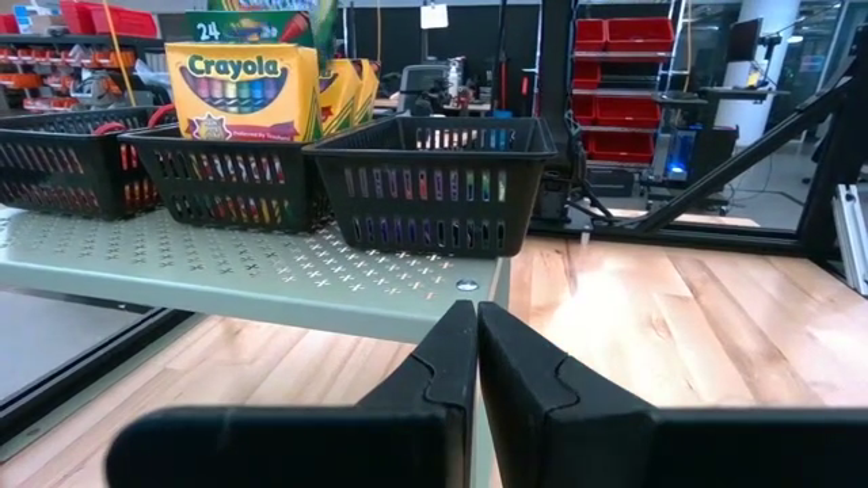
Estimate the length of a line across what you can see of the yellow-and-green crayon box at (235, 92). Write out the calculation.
Real size ≈ 7.6 cm
Opposite edges: (174, 92), (318, 92)
Size in the image = 318 - 174 = 144 px
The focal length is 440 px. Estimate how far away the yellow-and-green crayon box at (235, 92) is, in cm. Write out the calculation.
Depth = focal length * real size / size in the image = 440 * 7.6 / 144 = 23.2 cm
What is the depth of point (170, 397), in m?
0.34
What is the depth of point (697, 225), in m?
0.68
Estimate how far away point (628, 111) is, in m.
3.70
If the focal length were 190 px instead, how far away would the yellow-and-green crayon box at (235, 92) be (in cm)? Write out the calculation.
Depth = focal length * real size / size in the image = 190 * 7.6 / 144 = 10.0 cm
